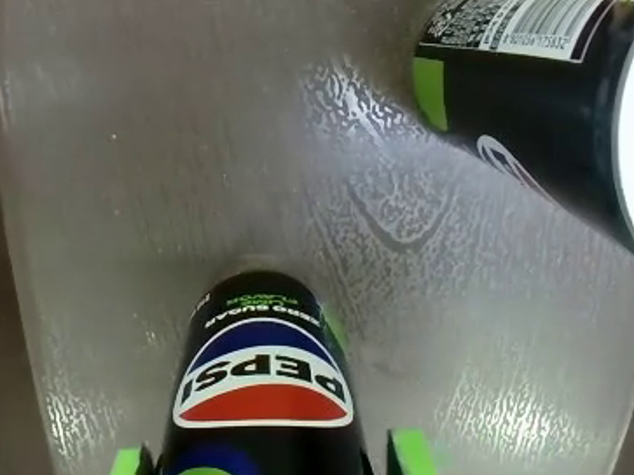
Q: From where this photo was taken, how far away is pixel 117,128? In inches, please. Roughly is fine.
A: Roughly 7 inches.
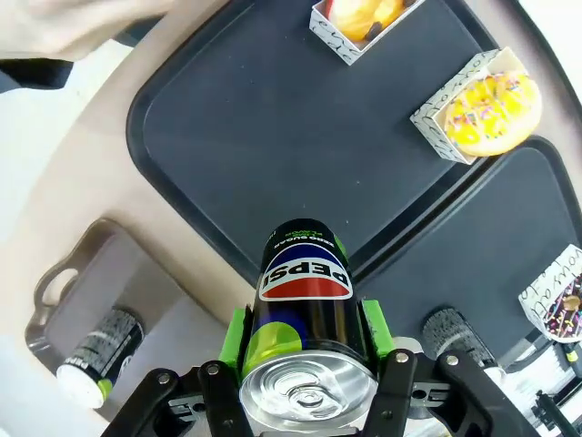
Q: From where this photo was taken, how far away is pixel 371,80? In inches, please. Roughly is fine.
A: Roughly 11 inches.
